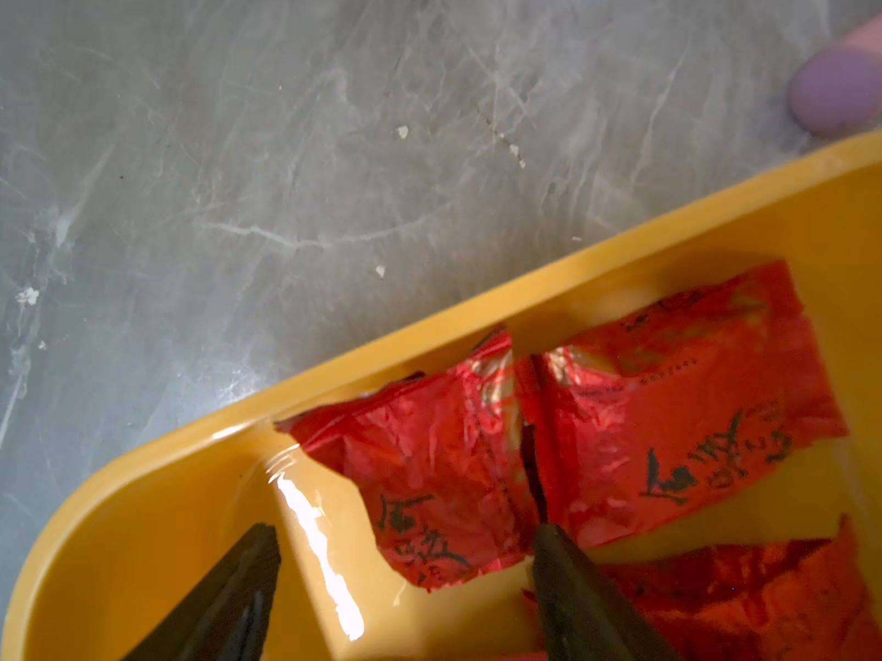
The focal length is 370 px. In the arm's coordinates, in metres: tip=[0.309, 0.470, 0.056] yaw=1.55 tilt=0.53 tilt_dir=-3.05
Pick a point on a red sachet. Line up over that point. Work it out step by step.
Red sachet: at (422, 442)
Spot straight below the gripper: (398, 544)
Error right in the picture ~ 0.005 m
Error up in the picture ~ 0.026 m
Picture right, in the arm's axes = (cos(yaw), sin(yaw)) = (cos(1.55), sin(1.55)) = (0.021, 1.000)
Picture up, in the arm's axes = (-sin(yaw), cos(yaw)) = (-1.000, 0.021)
Move = error right * picture right + error up * picture up = 0.005 * (0.021, 1.000) + 0.026 * (-1.000, 0.021) = (-0.026, 0.006) m
Target = tip + move = (0.309, 0.470) + (-0.026, 0.006) = (0.283, 0.476) m
Length of the move = sqrt((-0.026)**2 + 0.006**2) = 0.027 m
Lined up to begin with (within 0.02 m)? 0.027 >= 0.02, so no
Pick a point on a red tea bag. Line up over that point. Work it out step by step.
Red tea bag: at (738, 602)
Spot straight below the gripper: (398, 544)
Error right in the picture ~ 0.092 m
Error up in the picture ~ -0.017 m
Picture right, in the arm's axes = (cos(yaw), sin(yaw)) = (cos(1.55), sin(1.55)) = (0.021, 1.000)
Picture up, in the arm's axes = (-sin(yaw), cos(yaw)) = (-1.000, 0.021)
Move = error right * picture right + error up * picture up = 0.092 * (0.021, 1.000) + (-0.017) * (-1.000, 0.021) = (0.019, 0.092) m
Target = tip + move = (0.309, 0.470) + (0.019, 0.092) = (0.328, 0.562) m
Length of the move = sqrt(0.019**2 + 0.092**2) = 0.094 m
Lined up to begin with (within 0.02 m)? 0.094 >= 0.02, so no
